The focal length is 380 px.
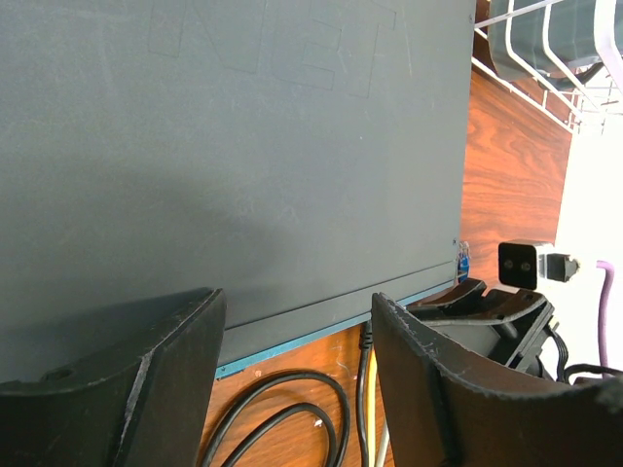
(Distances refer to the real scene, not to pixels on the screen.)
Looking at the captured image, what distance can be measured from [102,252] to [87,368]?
57mm

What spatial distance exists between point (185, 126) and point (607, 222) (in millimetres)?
697

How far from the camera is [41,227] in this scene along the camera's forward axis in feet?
0.359

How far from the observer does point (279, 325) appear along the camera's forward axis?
17.6 cm

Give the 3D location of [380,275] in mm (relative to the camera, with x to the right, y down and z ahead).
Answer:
(37, 23, 225)

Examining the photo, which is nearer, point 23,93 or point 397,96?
point 23,93

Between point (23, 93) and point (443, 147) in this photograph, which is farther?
point (443, 147)

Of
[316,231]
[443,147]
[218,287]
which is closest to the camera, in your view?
[218,287]

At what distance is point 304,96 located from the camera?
169mm

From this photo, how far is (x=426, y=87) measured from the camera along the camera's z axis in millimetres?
232

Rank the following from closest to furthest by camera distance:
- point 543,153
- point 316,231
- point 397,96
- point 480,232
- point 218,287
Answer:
point 218,287 → point 316,231 → point 397,96 → point 480,232 → point 543,153

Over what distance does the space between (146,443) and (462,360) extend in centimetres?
6.8

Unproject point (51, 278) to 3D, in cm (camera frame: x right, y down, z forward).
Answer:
(-8.0, 1.3, 11.3)

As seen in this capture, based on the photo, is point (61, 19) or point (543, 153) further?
point (543, 153)

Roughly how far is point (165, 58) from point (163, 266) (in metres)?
0.071

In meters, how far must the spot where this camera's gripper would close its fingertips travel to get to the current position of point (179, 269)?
0.045

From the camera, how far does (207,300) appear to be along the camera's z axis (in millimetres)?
127

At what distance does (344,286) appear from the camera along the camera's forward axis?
204 millimetres

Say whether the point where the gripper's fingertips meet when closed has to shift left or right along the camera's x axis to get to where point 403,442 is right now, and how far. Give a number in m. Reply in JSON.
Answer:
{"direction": "right", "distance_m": 0.030}

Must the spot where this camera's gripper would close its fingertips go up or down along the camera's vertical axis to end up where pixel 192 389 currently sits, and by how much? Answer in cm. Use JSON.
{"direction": "down", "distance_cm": 1.9}

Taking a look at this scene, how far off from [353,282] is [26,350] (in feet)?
0.474

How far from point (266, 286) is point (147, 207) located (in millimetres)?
62

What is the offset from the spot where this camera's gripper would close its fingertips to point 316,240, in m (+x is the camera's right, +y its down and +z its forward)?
(0.008, -0.022, 0.038)

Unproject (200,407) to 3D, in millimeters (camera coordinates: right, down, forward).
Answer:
(-36, 52, 114)

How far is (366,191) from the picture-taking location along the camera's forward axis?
0.206 meters

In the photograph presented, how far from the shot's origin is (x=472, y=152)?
0.375 meters

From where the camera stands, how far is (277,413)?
0.222 metres
